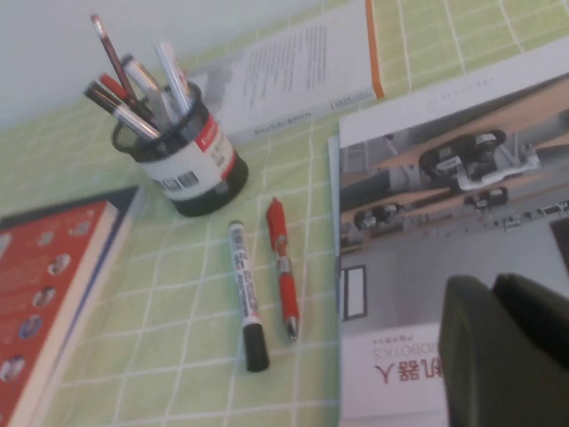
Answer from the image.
Using depth, how far is the spot at pixel 333,385 from the spot at pixel 382,179 (m)?
Straight line: 0.166 meters.
How far does the camera sit from the spot at pixel 311,172 (m)?
It's roughly 0.476 meters from the lens.
Looking at this photo, would you say the spot at pixel 404,231 is nearer to the camera than the spot at pixel 388,149? Return a boolean.
True
Distance of the spot at pixel 382,179 from the lens (m)?
About 0.418 meters.
The spot at pixel 333,385 and the spot at pixel 315,93: which one is nearer to the camera?
Closer: the spot at pixel 333,385
Does the gap between the lens and the spot at pixel 325,238 exceed 0.8 meters? Return a boolean.
False
If you stretched a string from the spot at pixel 311,172 straight to the spot at pixel 404,231, how long would it be (m)?
My estimate is 0.127 meters.
